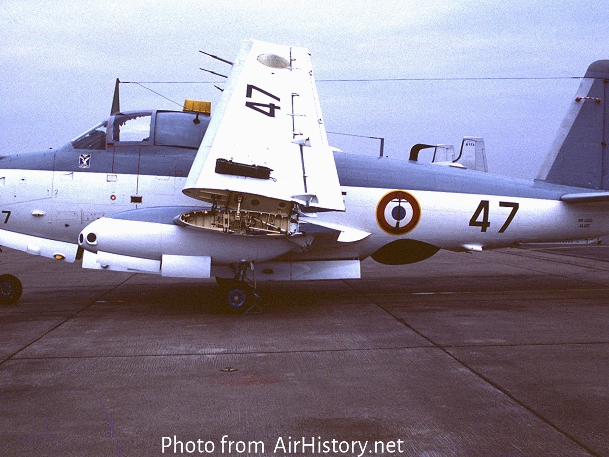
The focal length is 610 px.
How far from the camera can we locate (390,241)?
11302 millimetres

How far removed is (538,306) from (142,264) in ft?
21.8

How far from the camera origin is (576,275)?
50.3 ft

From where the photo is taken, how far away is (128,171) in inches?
411

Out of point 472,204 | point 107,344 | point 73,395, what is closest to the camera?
point 73,395

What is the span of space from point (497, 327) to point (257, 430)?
198 inches

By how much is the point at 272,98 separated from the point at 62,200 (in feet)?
13.5

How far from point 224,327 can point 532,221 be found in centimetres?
639

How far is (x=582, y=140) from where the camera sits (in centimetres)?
1230

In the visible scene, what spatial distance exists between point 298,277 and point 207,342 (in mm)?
2960

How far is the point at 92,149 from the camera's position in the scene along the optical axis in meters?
10.6

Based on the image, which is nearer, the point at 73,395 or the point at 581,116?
the point at 73,395

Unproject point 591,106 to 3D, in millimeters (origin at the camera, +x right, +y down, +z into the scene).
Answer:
(5649, -2404, 12289)

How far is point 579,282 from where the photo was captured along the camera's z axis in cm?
1379

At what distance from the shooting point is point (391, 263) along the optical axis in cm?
1200

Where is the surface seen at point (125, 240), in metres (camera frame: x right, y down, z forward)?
(-2.85, 0.18, 9.68)

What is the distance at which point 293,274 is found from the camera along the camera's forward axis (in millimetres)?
10499

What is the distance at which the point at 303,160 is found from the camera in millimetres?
9371

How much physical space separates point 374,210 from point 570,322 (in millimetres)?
3684

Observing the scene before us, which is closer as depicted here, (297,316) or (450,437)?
(450,437)

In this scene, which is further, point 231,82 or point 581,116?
point 581,116

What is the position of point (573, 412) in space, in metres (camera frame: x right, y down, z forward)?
(2.22, 1.52, 5.17)

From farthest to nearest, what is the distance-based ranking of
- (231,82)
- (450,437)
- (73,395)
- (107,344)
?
1. (231,82)
2. (107,344)
3. (73,395)
4. (450,437)
